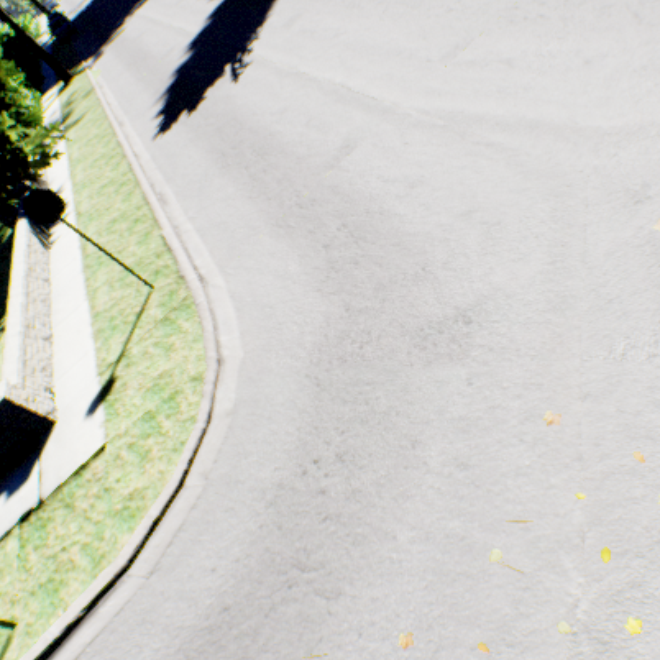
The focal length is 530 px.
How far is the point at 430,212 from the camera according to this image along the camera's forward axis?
6471mm

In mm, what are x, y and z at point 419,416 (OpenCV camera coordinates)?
(860, 795, 4980)

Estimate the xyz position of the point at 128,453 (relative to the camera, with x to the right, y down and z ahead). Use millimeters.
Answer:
(-2513, 1534, 7137)

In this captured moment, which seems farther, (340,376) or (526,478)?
(340,376)

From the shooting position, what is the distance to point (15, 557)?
23.9ft

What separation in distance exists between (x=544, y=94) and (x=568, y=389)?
432cm

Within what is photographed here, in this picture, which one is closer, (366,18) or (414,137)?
(414,137)

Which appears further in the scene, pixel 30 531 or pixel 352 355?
pixel 30 531

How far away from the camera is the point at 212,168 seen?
11372 mm

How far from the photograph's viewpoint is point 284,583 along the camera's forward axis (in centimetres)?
489

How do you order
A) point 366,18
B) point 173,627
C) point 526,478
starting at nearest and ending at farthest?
point 526,478, point 173,627, point 366,18

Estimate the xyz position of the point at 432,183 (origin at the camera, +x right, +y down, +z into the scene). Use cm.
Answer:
(138, -198, 677)

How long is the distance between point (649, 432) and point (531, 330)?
135cm

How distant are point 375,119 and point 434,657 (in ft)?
24.9

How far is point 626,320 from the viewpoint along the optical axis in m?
4.26

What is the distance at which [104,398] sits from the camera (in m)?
8.26

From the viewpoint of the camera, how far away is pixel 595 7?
6.86m

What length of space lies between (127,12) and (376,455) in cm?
4079

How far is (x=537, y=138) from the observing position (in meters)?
6.08

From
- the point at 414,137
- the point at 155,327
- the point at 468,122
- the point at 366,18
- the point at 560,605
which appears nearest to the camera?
the point at 560,605

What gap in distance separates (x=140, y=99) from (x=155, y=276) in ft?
39.8

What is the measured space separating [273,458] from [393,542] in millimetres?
1745

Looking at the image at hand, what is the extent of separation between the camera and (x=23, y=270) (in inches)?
461
